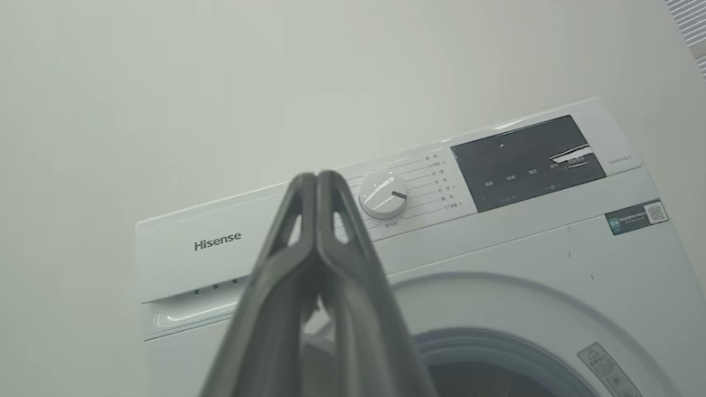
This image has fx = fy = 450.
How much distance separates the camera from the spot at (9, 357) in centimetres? 107.8 cm.
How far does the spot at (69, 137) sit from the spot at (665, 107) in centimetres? 157.3 cm.
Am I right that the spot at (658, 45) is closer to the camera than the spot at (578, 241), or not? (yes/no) No.
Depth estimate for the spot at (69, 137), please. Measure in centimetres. 115.8 cm.
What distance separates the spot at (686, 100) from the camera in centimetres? 112.5 cm.
